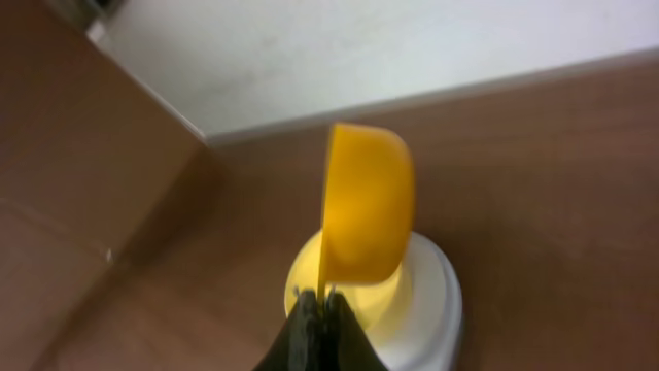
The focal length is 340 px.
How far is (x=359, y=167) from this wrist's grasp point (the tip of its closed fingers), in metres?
0.04

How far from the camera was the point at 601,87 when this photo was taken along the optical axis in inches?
14.09

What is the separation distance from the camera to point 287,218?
0.53m

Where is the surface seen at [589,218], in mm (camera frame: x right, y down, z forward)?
(227, 29, 286)

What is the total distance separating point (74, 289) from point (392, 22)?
90.4 cm

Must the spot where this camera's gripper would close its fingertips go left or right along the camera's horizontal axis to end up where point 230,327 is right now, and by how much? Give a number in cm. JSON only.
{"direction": "left", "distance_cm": 13.0}

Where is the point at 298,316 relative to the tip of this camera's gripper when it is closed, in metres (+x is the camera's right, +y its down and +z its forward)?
(-0.006, -0.005, -0.020)

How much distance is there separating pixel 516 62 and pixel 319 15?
0.917ft

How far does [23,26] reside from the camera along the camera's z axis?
75.1cm

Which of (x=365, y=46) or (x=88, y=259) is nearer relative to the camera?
(x=365, y=46)

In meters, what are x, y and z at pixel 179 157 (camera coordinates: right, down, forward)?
(-0.434, -0.082, 0.985)

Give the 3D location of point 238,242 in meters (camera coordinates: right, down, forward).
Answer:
(-0.150, 0.098, 0.568)

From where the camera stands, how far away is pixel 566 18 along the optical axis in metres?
0.36

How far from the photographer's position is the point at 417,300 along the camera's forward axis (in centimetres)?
28.4

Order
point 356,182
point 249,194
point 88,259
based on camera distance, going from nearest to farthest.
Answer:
point 356,182 → point 249,194 → point 88,259

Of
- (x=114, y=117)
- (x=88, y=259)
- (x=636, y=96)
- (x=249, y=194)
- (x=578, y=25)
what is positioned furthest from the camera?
(x=114, y=117)

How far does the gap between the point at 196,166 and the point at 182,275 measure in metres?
0.40

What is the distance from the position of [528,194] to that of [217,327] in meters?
0.42

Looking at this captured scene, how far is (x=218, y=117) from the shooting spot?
0.90 m

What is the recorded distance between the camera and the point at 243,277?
0.50 meters

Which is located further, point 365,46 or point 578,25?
point 365,46

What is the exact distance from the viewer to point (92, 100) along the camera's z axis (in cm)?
83.5

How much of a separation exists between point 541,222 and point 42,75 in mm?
1016

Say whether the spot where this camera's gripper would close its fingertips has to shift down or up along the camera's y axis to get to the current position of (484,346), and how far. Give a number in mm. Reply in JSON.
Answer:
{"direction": "down", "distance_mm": 97}

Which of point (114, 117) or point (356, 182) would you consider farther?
point (114, 117)

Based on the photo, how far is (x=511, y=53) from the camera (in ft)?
1.36

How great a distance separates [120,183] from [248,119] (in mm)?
382
